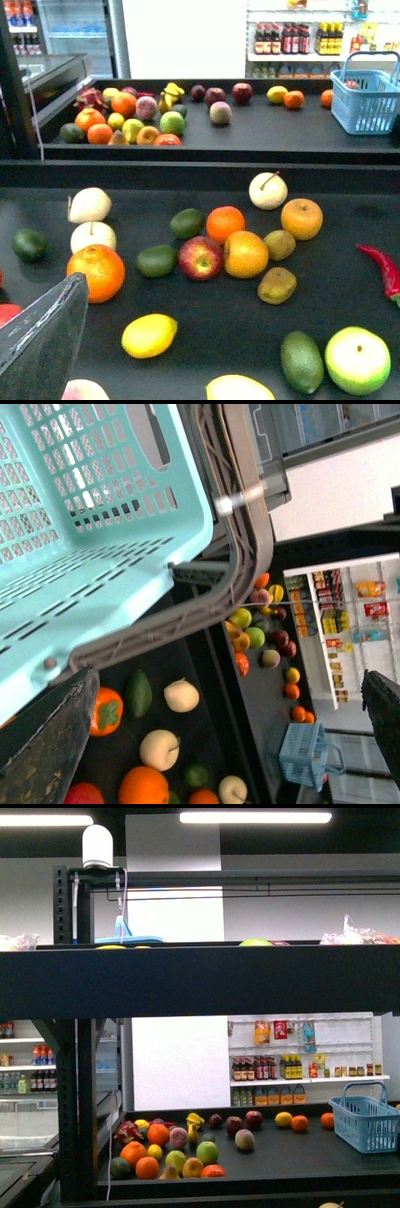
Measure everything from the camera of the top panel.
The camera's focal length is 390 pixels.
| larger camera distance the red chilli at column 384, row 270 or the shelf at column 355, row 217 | shelf |
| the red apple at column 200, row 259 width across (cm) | 7.9 |
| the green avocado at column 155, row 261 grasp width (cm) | 7.3 |
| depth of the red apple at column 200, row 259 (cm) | 67.1 |
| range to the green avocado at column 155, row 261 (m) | 0.690 |
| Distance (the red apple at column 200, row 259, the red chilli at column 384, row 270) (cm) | 33.2 |
